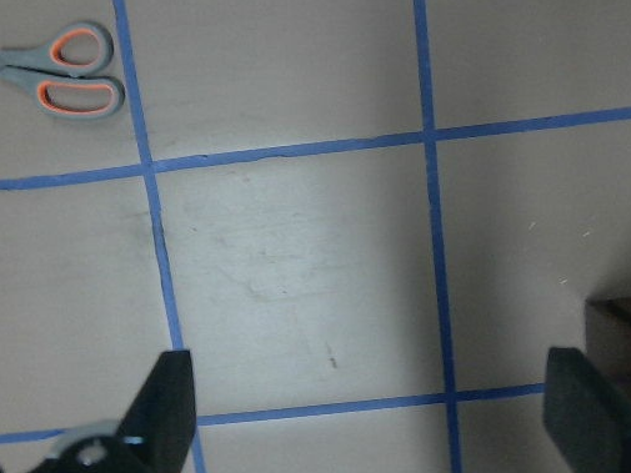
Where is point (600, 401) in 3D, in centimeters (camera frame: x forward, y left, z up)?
(11.4, -5.6, -3.2)

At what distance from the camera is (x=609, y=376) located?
0.469 m

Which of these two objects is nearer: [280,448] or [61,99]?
[61,99]

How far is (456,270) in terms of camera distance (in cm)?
50.2

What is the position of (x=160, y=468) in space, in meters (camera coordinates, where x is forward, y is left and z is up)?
(0.116, 0.030, -0.045)

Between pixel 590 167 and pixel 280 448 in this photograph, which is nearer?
pixel 590 167

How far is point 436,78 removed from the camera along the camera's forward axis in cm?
46.6

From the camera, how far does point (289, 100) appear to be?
1.558ft

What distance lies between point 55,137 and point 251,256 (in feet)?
0.627

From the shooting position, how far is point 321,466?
1.803ft

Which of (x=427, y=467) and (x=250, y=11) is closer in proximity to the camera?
(x=250, y=11)

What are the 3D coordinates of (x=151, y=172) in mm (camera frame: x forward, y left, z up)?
(493, 138, 54)

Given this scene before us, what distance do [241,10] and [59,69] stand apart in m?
0.155

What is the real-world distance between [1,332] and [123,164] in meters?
0.193

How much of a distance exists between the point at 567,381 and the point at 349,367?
0.407 metres

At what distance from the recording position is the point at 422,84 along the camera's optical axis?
468mm

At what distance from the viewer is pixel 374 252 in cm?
50.1

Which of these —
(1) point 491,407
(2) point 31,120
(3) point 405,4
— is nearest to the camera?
(3) point 405,4

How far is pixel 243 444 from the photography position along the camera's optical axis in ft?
1.797

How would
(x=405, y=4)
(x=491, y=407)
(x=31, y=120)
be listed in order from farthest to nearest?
(x=491, y=407), (x=31, y=120), (x=405, y=4)

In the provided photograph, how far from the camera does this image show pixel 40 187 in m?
0.499

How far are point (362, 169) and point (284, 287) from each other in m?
0.124

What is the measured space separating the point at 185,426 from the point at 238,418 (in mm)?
425
